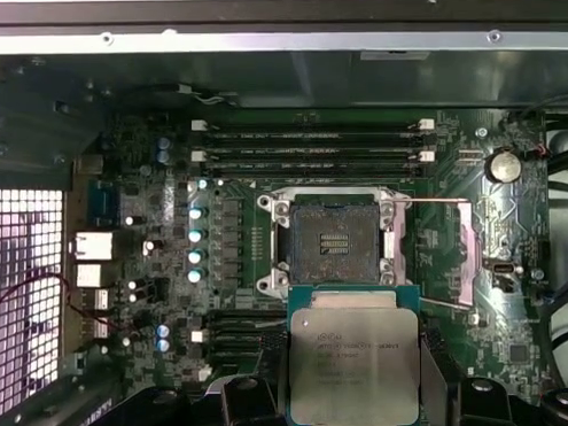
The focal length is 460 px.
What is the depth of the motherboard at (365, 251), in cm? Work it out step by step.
Real size ≈ 27.6 cm
Endpoints: (132, 248), (546, 255)
Apparent size = √((546 - 132)² + (255 - 248)²) = 414 px
Depth = focal length · real size / apparent size = 460 · 27.6 / 414 = 30.7 cm
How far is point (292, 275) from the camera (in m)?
0.30
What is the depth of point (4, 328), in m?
0.22
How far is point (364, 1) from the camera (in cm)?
16.0
